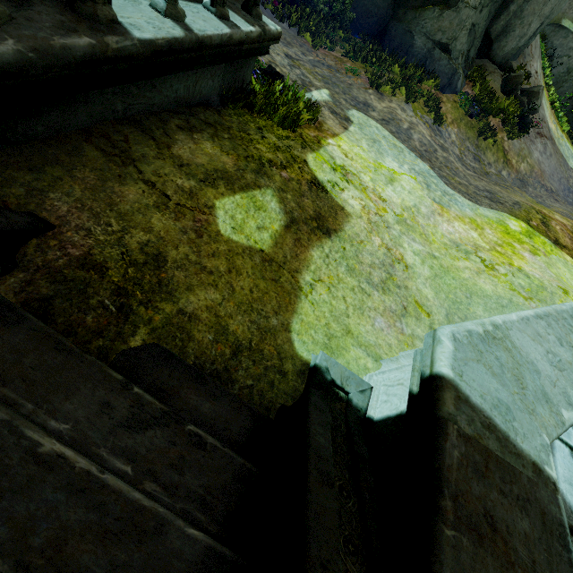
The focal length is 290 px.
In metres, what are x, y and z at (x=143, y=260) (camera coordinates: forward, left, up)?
(1.89, 0.94, 0.17)

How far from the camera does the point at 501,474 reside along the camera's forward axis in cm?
125

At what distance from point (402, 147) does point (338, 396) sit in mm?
7077

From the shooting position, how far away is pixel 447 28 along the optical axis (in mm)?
9617

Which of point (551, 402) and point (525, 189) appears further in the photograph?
point (525, 189)

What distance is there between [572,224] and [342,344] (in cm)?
1052

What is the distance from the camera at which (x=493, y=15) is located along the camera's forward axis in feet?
37.2

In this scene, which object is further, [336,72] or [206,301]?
[336,72]

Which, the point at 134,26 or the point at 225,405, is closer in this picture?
the point at 225,405

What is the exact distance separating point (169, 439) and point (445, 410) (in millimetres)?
1263

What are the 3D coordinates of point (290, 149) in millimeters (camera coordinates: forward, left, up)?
(3891, -55, 1866)

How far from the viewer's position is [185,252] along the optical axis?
2.11 meters

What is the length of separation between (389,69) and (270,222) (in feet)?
33.7

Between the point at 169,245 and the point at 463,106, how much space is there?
1302 cm

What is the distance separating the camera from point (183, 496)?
1.20 m

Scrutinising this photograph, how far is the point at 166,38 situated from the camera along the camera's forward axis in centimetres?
212

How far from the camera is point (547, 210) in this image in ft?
28.7

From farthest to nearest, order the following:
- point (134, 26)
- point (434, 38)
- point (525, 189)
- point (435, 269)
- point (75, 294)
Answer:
point (525, 189)
point (434, 38)
point (435, 269)
point (134, 26)
point (75, 294)

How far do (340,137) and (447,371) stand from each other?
512 centimetres

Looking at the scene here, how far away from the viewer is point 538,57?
14.1 m

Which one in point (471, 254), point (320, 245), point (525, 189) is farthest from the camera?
point (525, 189)

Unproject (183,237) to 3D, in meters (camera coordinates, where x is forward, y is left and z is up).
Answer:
(2.15, 0.78, 0.37)

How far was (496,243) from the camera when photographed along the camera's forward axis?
568 centimetres
